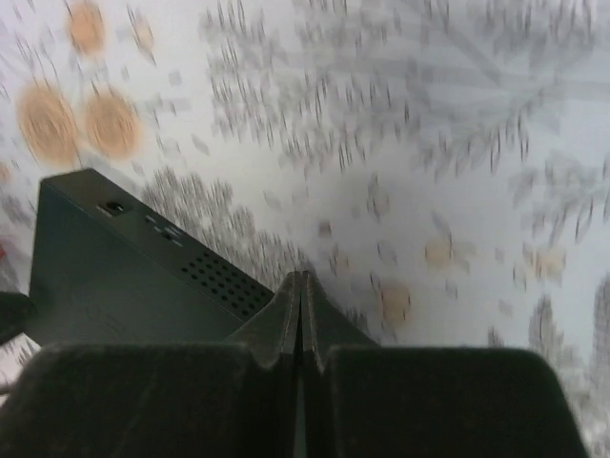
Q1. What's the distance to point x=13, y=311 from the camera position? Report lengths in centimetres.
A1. 17.0 cm

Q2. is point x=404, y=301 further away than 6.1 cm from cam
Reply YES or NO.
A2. YES

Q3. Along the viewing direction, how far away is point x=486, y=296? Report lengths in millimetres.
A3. 128 mm

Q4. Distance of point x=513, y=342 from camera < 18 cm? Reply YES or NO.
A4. YES

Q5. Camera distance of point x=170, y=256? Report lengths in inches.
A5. 6.0 in

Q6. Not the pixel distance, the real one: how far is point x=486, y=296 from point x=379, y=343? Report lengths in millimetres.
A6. 46 mm

